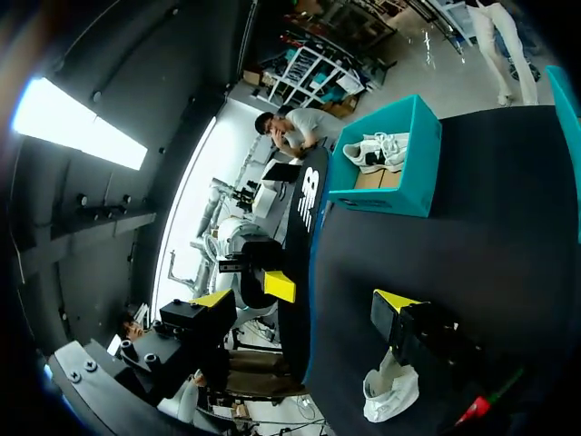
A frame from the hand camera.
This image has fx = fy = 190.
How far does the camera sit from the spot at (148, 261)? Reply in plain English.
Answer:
In this image, the depth of the spot at (148, 261) is roughly 370 centimeters.
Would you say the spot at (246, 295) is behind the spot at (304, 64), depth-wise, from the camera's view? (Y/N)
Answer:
N
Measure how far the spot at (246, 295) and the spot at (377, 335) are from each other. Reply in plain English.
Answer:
The vector from the spot at (246, 295) to the spot at (377, 335) has a length of 34 centimeters.
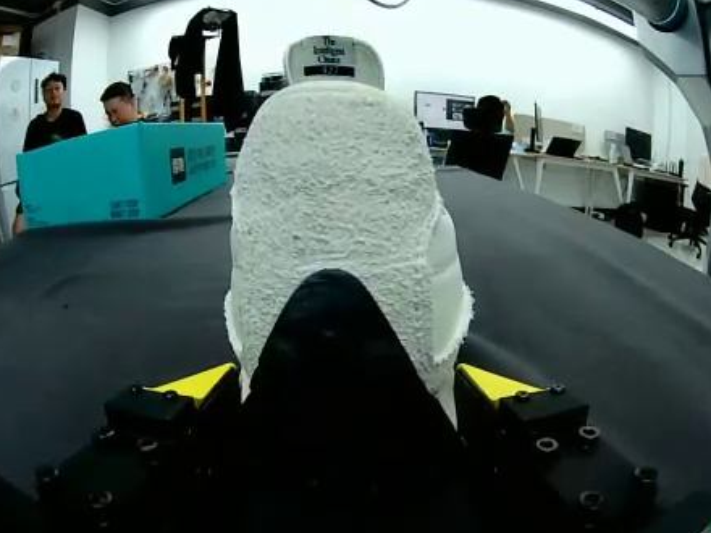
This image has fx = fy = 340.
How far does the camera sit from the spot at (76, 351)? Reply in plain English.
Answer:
In this image, the depth of the spot at (76, 351) is roughly 15 centimeters.
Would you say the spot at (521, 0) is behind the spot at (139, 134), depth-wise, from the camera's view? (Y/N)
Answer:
Y
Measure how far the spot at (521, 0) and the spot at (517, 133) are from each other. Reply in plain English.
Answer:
The vector from the spot at (521, 0) to the spot at (517, 133) has a length of 155 centimeters.
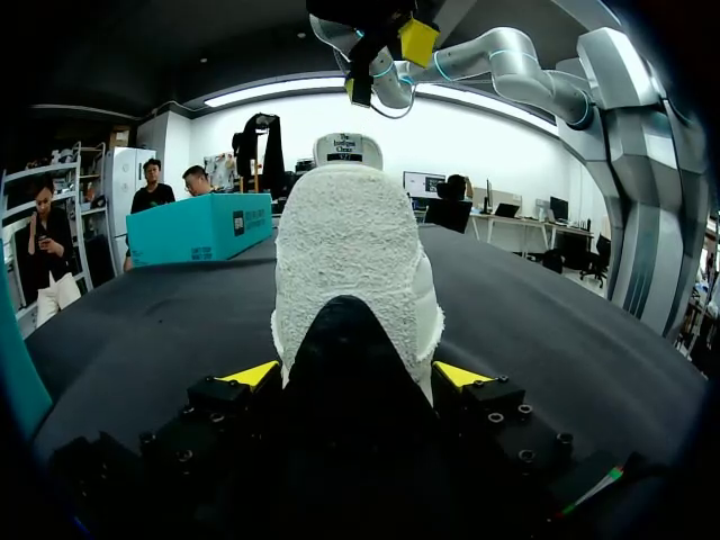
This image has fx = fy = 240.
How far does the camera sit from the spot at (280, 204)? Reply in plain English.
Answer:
In this image, the depth of the spot at (280, 204) is roughly 258 centimeters.
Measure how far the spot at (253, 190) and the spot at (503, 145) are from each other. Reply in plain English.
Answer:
The vector from the spot at (253, 190) to the spot at (503, 145) has a length of 371 centimeters.
